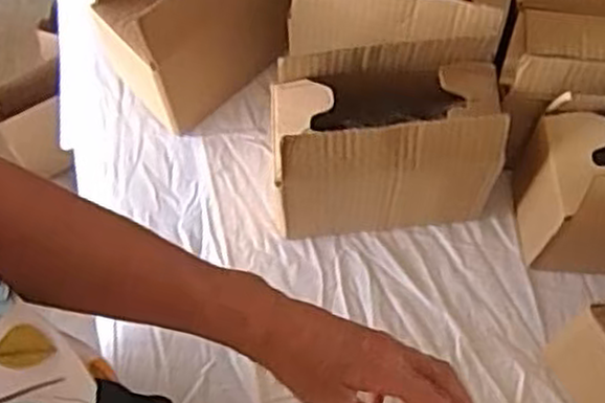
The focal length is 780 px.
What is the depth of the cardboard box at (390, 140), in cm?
66.1
